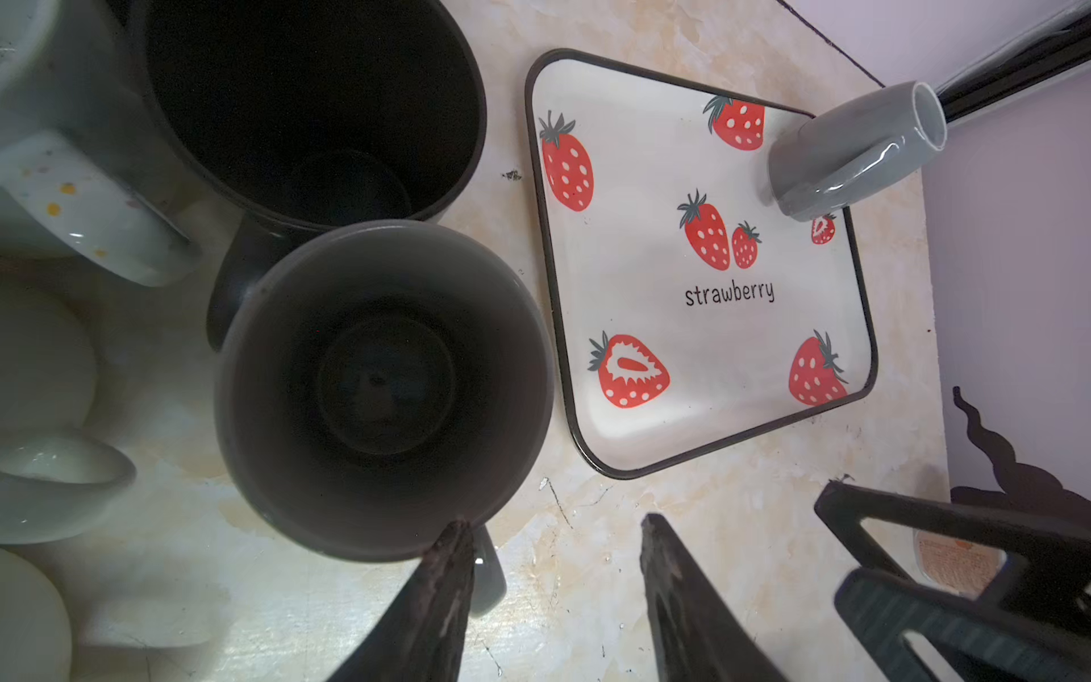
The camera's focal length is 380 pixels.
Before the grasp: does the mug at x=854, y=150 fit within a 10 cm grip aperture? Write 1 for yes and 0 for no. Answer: 1
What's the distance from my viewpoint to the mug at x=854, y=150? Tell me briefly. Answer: Depth: 30.2 cm.
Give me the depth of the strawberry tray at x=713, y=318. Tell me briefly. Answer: Roughly 30.4 cm.
